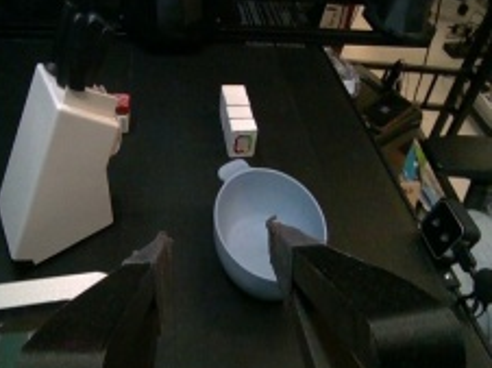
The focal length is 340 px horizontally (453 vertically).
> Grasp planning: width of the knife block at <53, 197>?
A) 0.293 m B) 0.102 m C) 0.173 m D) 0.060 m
B) 0.102 m
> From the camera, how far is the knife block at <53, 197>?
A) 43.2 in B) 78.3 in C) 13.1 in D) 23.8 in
C) 13.1 in
